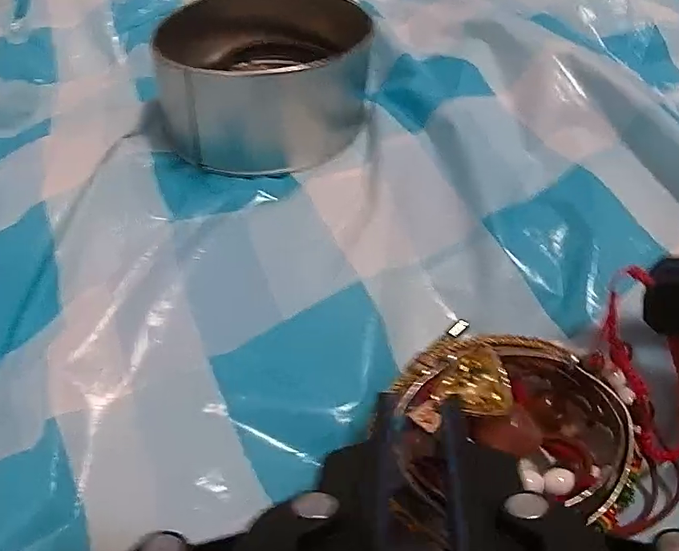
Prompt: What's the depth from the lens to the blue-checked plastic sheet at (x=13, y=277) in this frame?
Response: Roughly 0.177 m.

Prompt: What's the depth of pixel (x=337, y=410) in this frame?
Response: Roughly 0.140 m.

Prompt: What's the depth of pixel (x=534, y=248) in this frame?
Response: Roughly 0.169 m.

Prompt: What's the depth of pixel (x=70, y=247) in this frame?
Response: Roughly 0.183 m.

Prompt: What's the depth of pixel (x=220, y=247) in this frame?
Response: Roughly 0.178 m.

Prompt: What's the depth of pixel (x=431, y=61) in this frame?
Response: Roughly 0.235 m.

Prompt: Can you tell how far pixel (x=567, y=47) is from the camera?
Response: Roughly 0.204 m.

